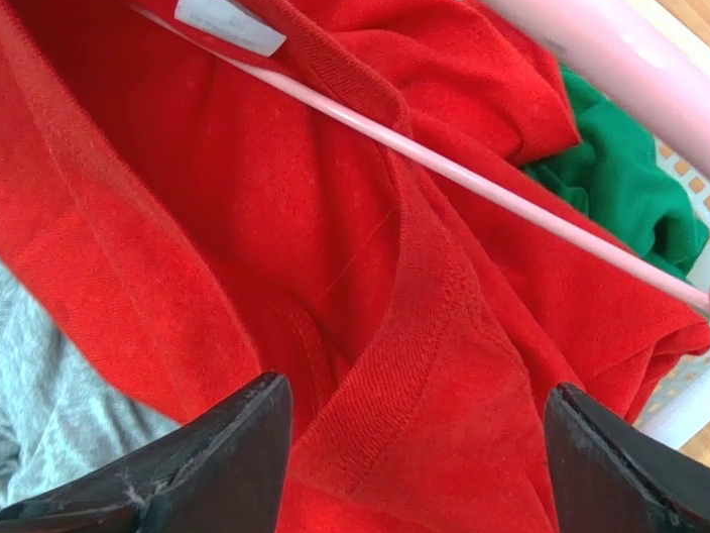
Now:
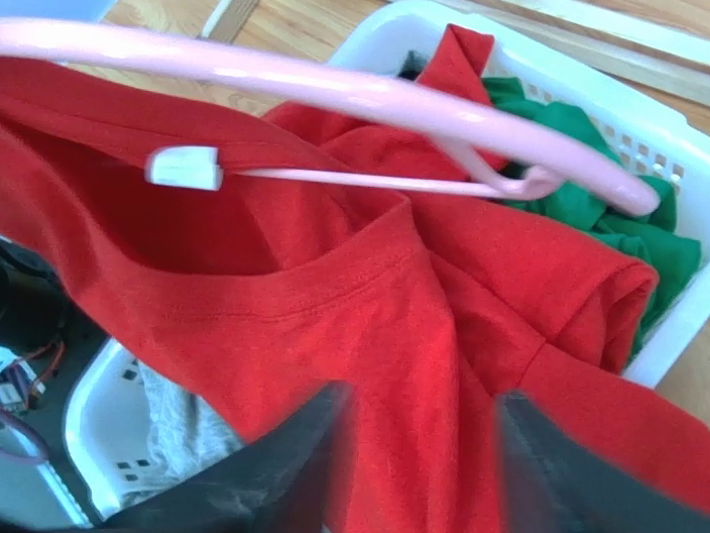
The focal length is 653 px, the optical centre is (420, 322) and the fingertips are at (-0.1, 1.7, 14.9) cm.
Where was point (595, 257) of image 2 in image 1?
[666, 303]
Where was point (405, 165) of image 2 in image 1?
[438, 104]
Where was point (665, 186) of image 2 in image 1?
[705, 232]
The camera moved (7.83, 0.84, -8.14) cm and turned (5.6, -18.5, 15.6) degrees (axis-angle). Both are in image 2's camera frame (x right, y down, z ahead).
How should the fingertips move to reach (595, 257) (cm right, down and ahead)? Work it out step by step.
In image 1: (666, 303)
Lens distortion: small
Without the rotation = (666, 303) rotated by (-5.6, 18.5, -15.6) degrees = (938, 258)
Shift in x = 938 - 595 = 343 px
Pixels from centre = 938 - 420 = 518 px
Depth = (focal length · move right - pixels from centre · move ahead) / shift = (653 · 7.83 - 518 · (-8.14)) / 343 = (5112.99 - (-4216.52)) / 343 = 9329.51 / 343 = 27.2 cm
Right of the camera = (x - centre x) · depth / focal length = (595 - 420) · 27.2 / 653 = 7.3 cm
Down from the camera = (y - centre y) · depth / focal length = (257 - 322) · 27.2 / 653 = -2.7 cm
From the fingertips = (right, down, depth) - fingertips = (7.3, -2.7, 27.2) - (-0.1, 1.7, 14.9) = (7.4, -4.4, 12.3) cm
Would the fingertips close on that exact spot? no
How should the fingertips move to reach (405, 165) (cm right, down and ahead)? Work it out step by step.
In image 1: (438, 104)
Lens distortion: small
Without the rotation = (438, 104) rotated by (-5.6, 18.5, -15.6) degrees = (598, 138)
Shift in x = 598 - 405 = 193 px
Pixels from centre = 598 - 420 = 178 px
Depth = (focal length · move right - pixels from centre · move ahead) / shift = (653 · 7.83 - 178 · (-8.14)) / 193 = (5112.99 - (-1448.92)) / 193 = 6561.91 / 193 = 34.0 cm
Right of the camera = (x - centre x) · depth / focal length = (405 - 420) · 34.0 / 653 = -0.8 cm
Down from the camera = (y - centre y) · depth / focal length = (165 - 322) · 34.0 / 653 = -8.2 cm
From the fingertips = (right, down, depth) - fingertips = (-0.8, -8.2, 34.0) - (-0.1, 1.7, 14.9) = (-0.7, -9.9, 19.1) cm
Would the fingertips close on that exact spot? no
